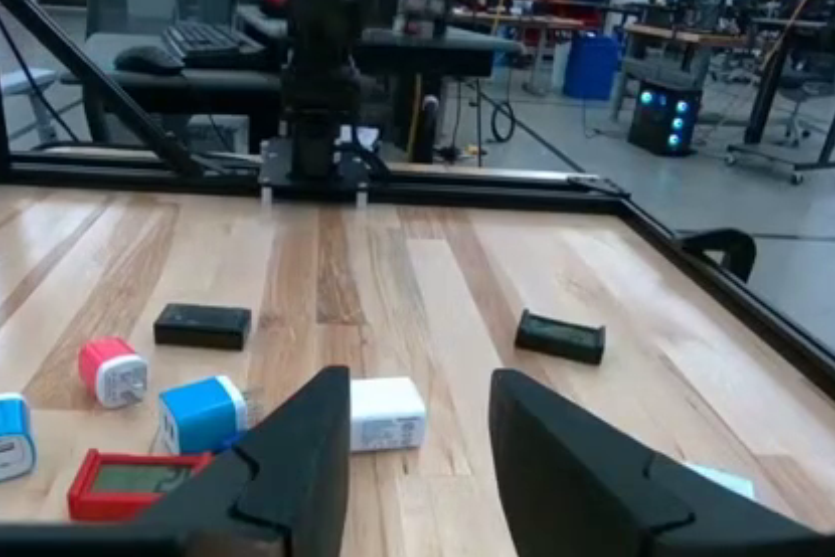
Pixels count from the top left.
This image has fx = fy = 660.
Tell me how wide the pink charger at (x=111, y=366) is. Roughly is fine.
around 4 centimeters
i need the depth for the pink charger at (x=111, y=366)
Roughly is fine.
around 38 centimeters
